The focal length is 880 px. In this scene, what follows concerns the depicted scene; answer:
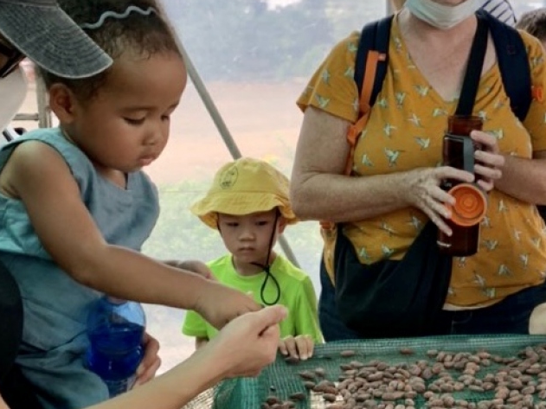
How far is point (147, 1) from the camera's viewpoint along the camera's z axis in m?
1.60

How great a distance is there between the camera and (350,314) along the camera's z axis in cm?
200

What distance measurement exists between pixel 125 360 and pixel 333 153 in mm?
669

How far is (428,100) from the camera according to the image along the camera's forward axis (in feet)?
6.39

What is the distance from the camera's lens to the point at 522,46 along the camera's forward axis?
78.1 inches

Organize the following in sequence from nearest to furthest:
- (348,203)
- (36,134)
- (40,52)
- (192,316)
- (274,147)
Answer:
(40,52) → (36,134) → (348,203) → (192,316) → (274,147)

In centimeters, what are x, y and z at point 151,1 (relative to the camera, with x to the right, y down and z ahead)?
(-22, -37, 161)

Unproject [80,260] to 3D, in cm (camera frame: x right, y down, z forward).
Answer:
(-31, 9, 148)

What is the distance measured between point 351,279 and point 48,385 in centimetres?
71

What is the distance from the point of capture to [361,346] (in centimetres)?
179

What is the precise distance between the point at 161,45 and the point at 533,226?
964 millimetres

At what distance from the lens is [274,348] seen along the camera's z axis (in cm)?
131

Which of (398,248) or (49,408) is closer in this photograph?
(49,408)

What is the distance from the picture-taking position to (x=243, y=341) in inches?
48.8

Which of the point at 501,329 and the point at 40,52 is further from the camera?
the point at 501,329

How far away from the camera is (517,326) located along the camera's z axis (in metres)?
1.97

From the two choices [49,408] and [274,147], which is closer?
[49,408]

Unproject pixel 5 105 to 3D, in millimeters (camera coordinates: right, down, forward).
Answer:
(-344, -128, 1173)

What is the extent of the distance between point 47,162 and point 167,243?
2.11 meters

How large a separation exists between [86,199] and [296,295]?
1188mm

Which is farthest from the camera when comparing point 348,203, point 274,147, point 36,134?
point 274,147

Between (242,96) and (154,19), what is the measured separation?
6.27ft

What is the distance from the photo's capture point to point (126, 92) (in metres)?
1.49
